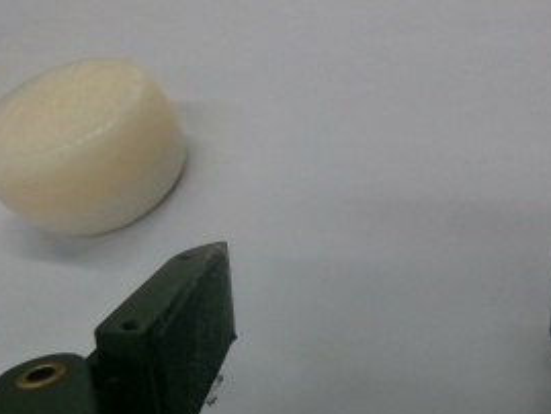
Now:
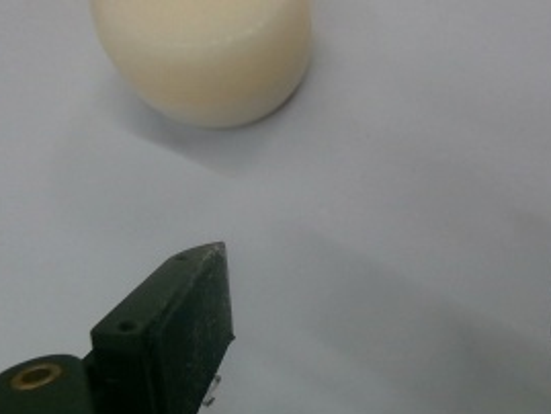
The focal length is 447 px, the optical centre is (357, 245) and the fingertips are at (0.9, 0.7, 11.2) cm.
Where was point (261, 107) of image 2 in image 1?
[143, 200]
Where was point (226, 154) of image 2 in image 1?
[114, 253]
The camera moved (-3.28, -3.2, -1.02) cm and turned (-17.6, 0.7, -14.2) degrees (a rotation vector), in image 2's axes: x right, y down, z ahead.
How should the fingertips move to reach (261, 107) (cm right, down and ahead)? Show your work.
In image 1: (143, 200)
Lens distortion: small
Without the rotation = (143, 200) rotated by (17.6, -0.7, 14.2) degrees = (151, -8)
Parallax in y = -8 − 107 = -115 px
Pixels from centre = -8 − 245 = -253 px
Depth = (focal length × move down − pixels from centre × move ahead) ÷ parallax = (447 × (-3.2) − (-253) × (-1.02)) ÷ (-115) = (-1430.4 − 258.06) ÷ (-115) = -1688.46 ÷ (-115) = 14.7 cm
Right of the camera = (x − centre x) × depth ÷ focal length = (261 − 357) × 14.7 ÷ 447 = -3.2 cm
Down from the camera = (y − centre y) × depth ÷ focal length = (107 − 245) × 14.7 ÷ 447 = -4.5 cm
Offset = (right, down, depth) − fingertips = (-3.2, -4.5, 14.7) − (0.9, 0.7, 11.2) = (-4.1, -5.2, 3.5) cm
Is that point where the fingertips would close? no
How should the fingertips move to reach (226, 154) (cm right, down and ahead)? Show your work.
In image 1: (114, 253)
Lens distortion: small
Without the rotation = (114, 253) rotated by (17.6, -0.7, 14.2) degrees = (114, 46)
Parallax in x = 114 − 226 = -112 px
Pixels from centre = 114 − 357 = -243 px
Depth = (focal length × move right − pixels from centre × move ahead) ÷ parallax = (447 × (-3.28) − (-243) × (-1.02)) ÷ (-112) = (-1466.16 − 247.86) ÷ (-112) = -1714.02 ÷ (-112) = 15.3 cm
Right of the camera = (x − centre x) × depth ÷ focal length = (226 − 357) × 15.3 ÷ 447 = -4.5 cm
Down from the camera = (y − centre y) × depth ÷ focal length = (154 − 245) × 15.3 ÷ 447 = -3.1 cm
Offset = (right, down, depth) − fingertips = (-4.5, -3.1, 15.3) − (0.9, 0.7, 11.2) = (-5.4, -3.8, 4.1) cm
Is that point where the fingertips would close? no
